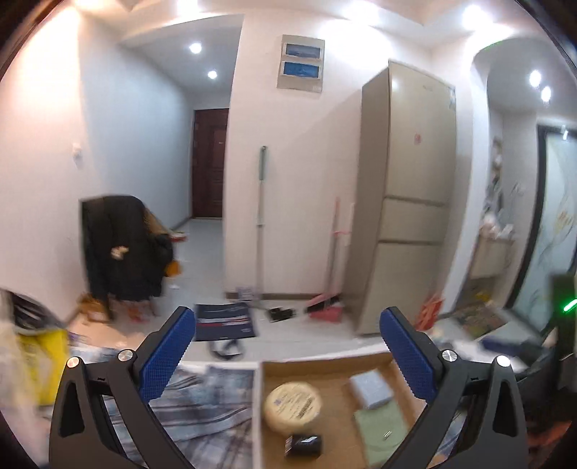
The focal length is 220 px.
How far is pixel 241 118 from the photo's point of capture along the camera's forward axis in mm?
1342

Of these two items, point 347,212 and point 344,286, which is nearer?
point 347,212

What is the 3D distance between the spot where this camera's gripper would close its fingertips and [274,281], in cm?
163.7

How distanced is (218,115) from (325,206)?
3.28 meters

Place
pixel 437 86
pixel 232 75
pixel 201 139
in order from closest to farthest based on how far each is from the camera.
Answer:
pixel 437 86, pixel 232 75, pixel 201 139

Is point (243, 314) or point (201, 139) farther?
point (201, 139)

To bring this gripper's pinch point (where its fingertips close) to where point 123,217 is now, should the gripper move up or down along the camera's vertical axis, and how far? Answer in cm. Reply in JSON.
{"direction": "up", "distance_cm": 18.5}

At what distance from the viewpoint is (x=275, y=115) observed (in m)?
1.35

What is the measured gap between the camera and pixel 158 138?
2.41 meters

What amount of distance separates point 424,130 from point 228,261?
162.3cm

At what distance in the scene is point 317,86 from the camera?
128.7cm

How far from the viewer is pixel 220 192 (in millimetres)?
3960

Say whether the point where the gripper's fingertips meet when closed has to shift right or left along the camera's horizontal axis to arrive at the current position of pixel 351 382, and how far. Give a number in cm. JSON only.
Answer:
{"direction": "right", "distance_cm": 9.6}

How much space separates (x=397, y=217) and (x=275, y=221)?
0.83 m

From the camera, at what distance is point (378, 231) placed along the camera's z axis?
1.19m

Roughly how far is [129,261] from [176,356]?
128.8 cm

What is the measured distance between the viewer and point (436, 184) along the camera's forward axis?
1069 mm

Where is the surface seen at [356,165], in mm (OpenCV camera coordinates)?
(494, -569, 1493)

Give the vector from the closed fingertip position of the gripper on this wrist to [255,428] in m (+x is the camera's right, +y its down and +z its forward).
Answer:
(-0.038, 0.180, 0.059)

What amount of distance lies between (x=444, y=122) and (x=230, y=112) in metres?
1.41

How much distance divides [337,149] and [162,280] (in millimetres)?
1499

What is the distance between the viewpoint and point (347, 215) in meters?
1.60

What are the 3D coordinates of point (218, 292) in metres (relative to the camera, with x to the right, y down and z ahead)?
(-0.603, 0.422, 1.818)

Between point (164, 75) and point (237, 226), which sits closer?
point (237, 226)

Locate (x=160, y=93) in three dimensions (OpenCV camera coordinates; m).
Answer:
(-1.739, -2.043, 2.128)

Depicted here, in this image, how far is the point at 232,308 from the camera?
5.306 ft

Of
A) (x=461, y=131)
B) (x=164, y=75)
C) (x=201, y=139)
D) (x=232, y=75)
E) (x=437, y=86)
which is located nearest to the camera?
(x=437, y=86)
